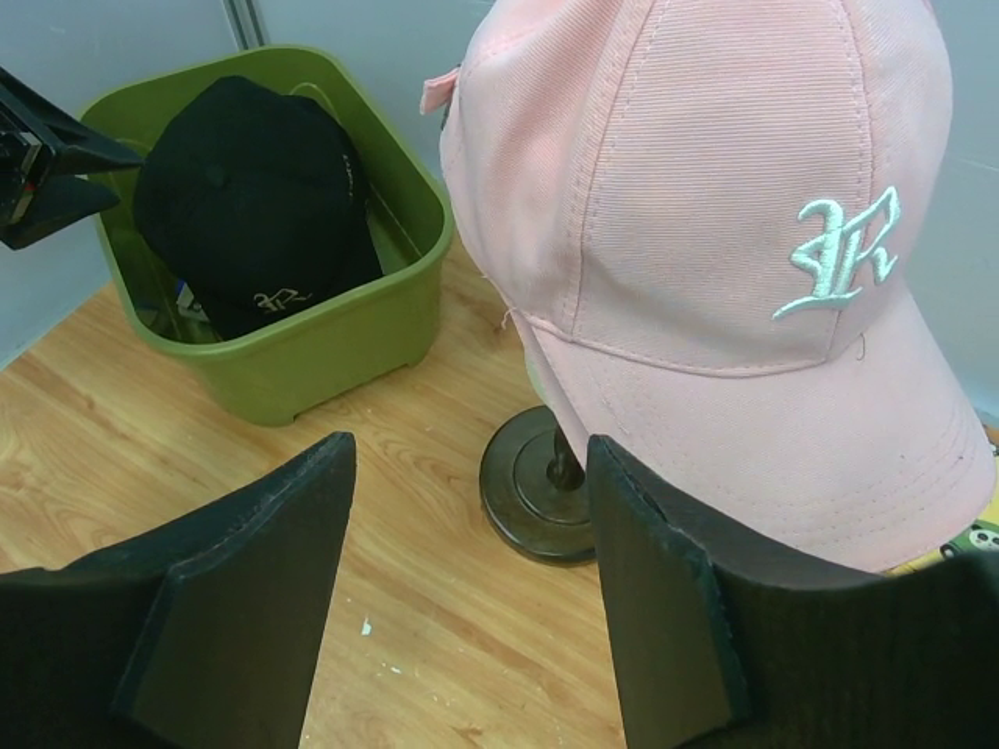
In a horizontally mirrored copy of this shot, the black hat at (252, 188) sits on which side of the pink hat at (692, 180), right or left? right
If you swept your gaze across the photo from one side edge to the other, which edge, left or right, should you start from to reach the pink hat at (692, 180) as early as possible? right
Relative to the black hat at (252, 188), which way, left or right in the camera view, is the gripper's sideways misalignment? right
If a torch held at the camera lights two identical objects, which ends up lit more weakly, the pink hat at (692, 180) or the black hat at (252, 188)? the black hat
